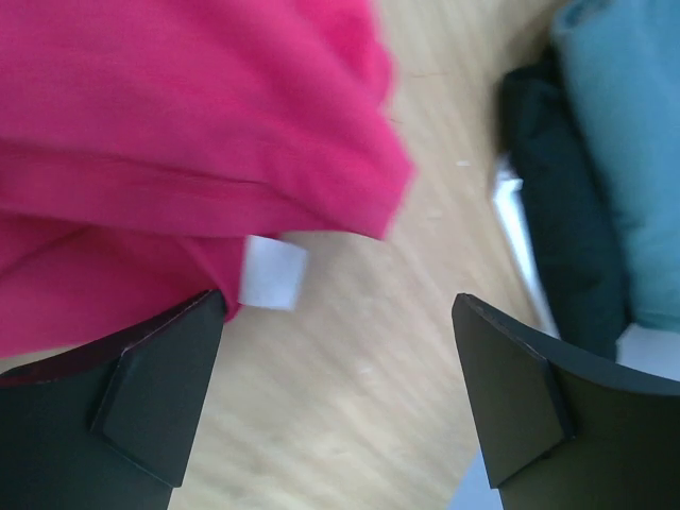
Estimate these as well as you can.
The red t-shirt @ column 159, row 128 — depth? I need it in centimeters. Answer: roughly 12.8 cm
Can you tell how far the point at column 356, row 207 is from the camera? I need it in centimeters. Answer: roughly 17.2 cm
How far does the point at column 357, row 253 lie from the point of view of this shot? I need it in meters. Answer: roughly 0.207 m
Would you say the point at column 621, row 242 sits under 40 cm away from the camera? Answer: yes
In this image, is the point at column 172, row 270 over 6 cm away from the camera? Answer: yes
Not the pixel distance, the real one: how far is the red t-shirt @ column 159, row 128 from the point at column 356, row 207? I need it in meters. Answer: roughly 0.079 m
